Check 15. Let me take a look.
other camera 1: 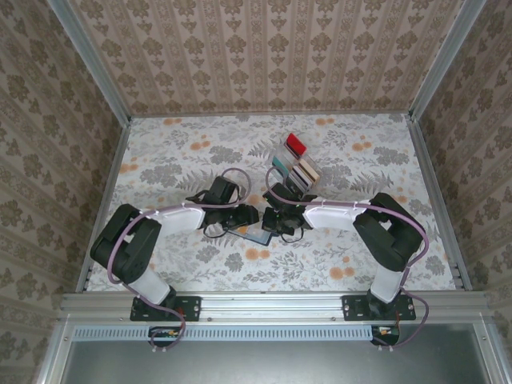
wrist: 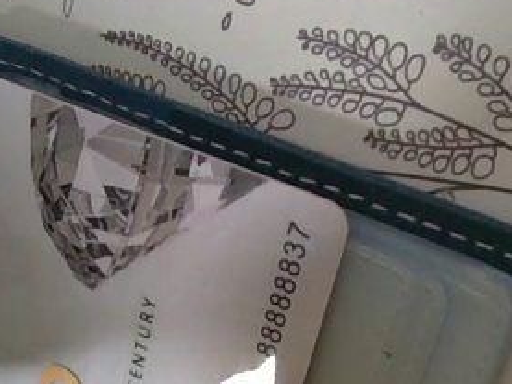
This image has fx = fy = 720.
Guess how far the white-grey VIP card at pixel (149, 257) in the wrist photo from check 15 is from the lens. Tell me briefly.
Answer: 8.8cm.
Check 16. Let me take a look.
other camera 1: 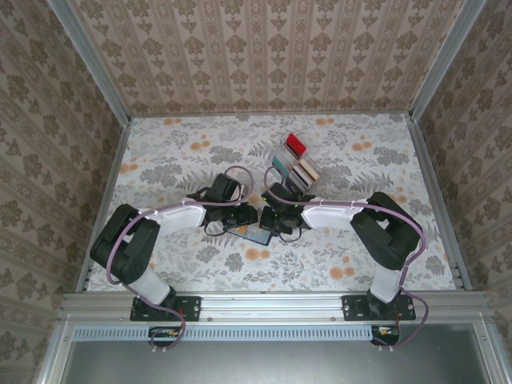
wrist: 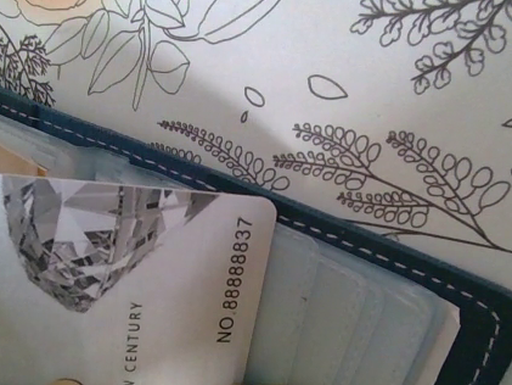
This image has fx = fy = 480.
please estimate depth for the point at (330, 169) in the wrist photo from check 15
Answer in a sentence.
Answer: I'd say 8.5cm.
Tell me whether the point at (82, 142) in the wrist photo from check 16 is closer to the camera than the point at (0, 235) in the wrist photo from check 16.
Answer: no
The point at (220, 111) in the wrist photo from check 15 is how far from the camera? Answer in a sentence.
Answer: I'd estimate 9.2cm.
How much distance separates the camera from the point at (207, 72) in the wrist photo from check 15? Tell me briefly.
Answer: 9.1cm from the camera.
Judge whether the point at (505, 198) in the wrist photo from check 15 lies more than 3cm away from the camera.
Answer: yes
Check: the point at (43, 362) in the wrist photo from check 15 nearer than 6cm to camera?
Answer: no
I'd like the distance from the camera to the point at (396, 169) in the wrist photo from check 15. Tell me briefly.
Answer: Approximately 8.2cm.
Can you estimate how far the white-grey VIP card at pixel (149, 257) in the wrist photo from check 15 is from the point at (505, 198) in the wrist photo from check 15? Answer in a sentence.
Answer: I get 4.2cm.
